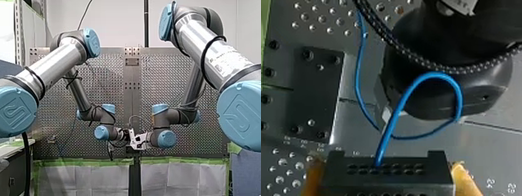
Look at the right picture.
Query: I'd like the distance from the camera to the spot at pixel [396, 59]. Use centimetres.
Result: 20.7 centimetres.
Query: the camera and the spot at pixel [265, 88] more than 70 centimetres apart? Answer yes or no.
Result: No.
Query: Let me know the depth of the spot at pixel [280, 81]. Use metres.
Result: 0.411 metres.
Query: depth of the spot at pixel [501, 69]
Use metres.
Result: 0.200 metres.
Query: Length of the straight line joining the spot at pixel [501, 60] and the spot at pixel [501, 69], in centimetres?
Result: 1.5 centimetres.
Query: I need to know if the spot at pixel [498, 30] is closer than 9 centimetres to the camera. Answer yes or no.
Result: No.
